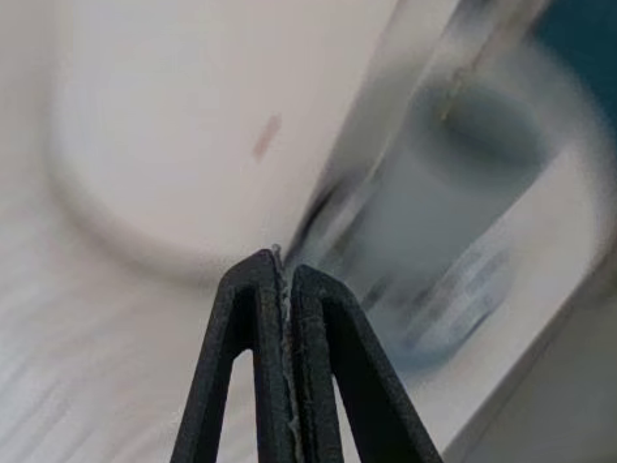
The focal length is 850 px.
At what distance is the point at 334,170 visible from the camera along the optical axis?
47.3cm

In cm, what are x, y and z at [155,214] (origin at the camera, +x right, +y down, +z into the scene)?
(-8.7, -1.0, 47.6)

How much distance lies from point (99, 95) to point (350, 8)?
146 mm

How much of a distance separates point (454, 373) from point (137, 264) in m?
0.212

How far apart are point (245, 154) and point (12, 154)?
0.695 feet

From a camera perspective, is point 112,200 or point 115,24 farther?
point 112,200

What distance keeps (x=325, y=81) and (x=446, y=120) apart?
0.098m

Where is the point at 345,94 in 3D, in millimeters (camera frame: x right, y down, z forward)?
(16, -64, 414)

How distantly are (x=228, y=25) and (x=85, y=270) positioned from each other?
0.211 metres

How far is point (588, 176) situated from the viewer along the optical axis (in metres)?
0.684

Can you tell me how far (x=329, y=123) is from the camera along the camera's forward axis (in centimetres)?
42.5

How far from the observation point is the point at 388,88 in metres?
0.446

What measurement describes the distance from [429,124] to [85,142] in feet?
0.619

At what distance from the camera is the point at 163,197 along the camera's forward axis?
463 mm

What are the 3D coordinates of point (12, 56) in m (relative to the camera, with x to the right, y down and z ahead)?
(-0.217, -0.128, 0.612)

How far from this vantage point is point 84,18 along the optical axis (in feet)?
1.375

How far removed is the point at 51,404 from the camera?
1.504 ft

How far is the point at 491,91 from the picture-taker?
0.458 m

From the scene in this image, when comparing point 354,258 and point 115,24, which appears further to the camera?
point 354,258

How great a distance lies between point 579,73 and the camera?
4.344 feet
